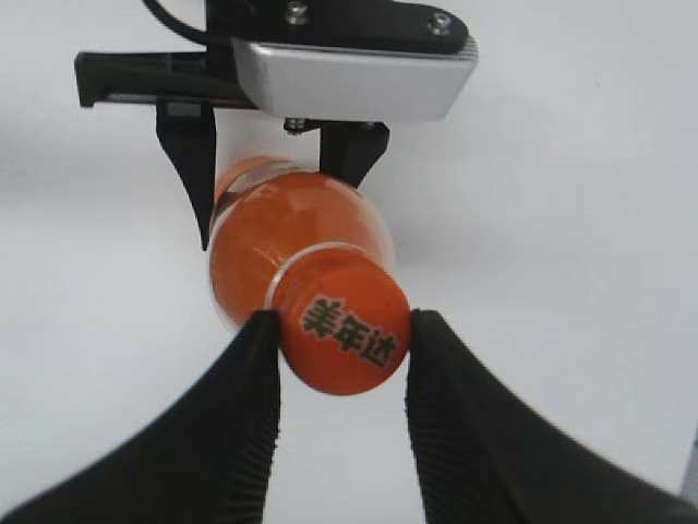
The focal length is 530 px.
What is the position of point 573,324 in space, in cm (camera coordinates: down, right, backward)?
(6.3, 16.9, -41.0)

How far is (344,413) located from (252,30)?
28.9 centimetres

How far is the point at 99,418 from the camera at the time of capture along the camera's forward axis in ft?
1.097

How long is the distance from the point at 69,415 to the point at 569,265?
355mm

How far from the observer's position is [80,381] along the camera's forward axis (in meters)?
0.329

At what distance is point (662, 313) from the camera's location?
42.9 centimetres

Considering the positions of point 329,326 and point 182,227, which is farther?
point 182,227

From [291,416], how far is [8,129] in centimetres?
24.5

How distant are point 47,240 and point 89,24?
0.126m

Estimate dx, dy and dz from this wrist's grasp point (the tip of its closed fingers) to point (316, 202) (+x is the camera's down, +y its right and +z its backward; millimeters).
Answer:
(-37, -9, -32)

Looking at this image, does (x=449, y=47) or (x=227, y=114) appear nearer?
(x=449, y=47)

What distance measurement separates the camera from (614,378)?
1.399ft

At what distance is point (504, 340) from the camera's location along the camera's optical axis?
39.8cm

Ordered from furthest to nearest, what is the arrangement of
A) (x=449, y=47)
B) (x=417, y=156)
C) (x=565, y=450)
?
1. (x=417, y=156)
2. (x=449, y=47)
3. (x=565, y=450)

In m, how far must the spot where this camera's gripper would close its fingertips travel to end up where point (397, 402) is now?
0.279

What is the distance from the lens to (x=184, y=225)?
0.332 m

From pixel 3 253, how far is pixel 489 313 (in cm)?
31.4

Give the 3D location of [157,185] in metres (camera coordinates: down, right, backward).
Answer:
(-0.034, -0.117, -0.325)

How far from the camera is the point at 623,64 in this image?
39.0cm

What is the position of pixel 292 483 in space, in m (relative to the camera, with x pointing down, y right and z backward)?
(0.166, -0.041, -0.372)

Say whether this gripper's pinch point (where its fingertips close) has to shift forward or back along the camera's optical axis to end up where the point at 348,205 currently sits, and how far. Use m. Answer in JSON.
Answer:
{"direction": "forward", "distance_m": 0.038}

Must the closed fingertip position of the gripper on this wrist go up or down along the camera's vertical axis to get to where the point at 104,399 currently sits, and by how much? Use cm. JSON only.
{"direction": "down", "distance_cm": 7.1}

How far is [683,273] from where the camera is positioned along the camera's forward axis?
42.9 cm

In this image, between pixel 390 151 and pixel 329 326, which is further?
pixel 390 151

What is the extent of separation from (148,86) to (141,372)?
0.628 ft

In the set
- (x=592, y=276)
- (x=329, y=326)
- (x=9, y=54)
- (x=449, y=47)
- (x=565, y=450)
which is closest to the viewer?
(x=565, y=450)

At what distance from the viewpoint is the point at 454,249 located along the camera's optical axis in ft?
1.240
